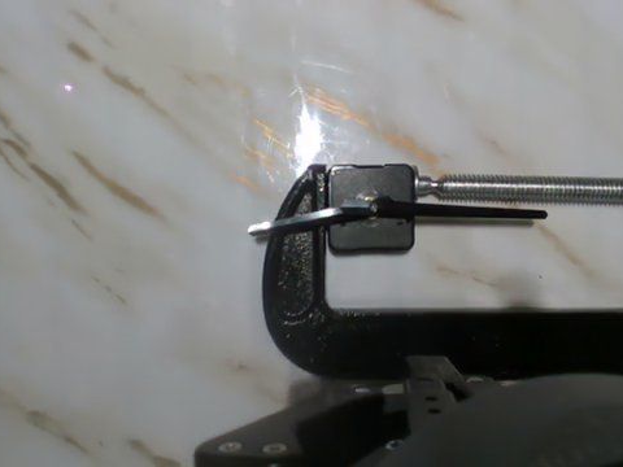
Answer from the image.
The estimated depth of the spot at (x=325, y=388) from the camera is 15.5in.
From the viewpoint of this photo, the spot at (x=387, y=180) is 14.6in away.
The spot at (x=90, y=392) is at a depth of 15.6in.
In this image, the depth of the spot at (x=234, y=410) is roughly 15.5in.
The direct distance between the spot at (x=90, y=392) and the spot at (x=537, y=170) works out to 13.2in.
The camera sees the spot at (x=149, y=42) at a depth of 15.7in.
